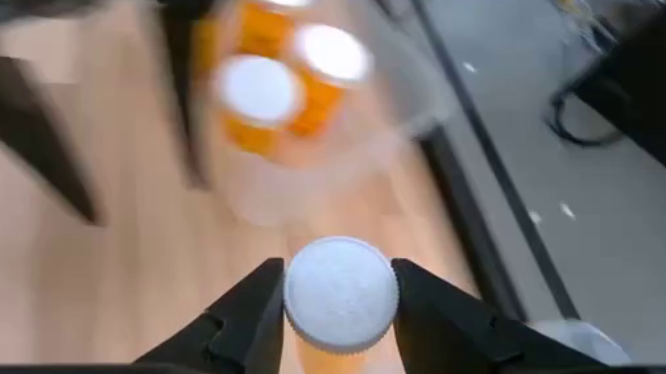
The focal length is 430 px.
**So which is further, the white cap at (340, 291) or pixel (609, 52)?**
Pixel (609, 52).

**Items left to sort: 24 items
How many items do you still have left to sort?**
24 items

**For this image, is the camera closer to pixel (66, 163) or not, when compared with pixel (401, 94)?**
Yep.

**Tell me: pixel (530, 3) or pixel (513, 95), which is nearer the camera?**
Pixel (513, 95).

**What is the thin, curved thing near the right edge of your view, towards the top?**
a black cable

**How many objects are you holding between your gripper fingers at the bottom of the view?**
You are holding one object.

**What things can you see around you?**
orange bottles with white caps, a clear plastic tub, a wooden surface, a black cable

